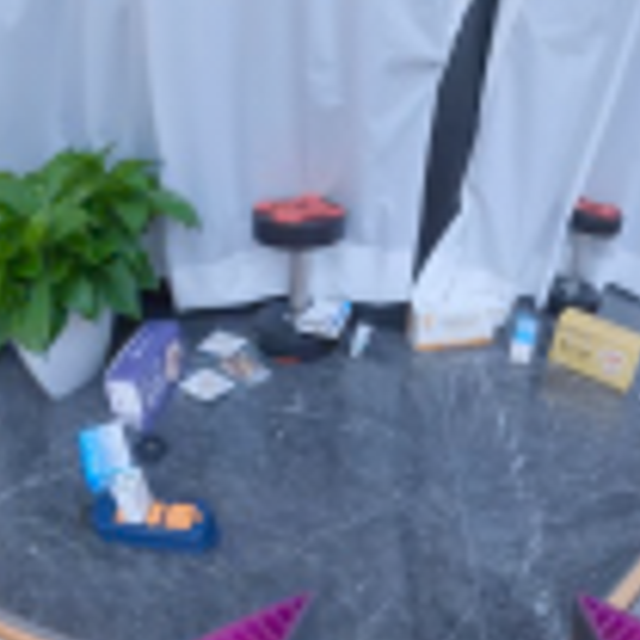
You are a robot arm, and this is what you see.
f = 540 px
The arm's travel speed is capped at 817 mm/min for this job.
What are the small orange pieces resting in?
The orange pieces are in a dark blue tray.
Depth reading at the yellow box at 600,347 (mm)? Leave out the unit.
924
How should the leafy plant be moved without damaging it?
Hold it by its pot and keep clear of the leaves.
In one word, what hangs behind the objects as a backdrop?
Curtain
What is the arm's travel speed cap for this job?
817 mm/min
Can you tell how far the potted green plant at 40,255 is from the camera (mm)? Leave out the unit.
679
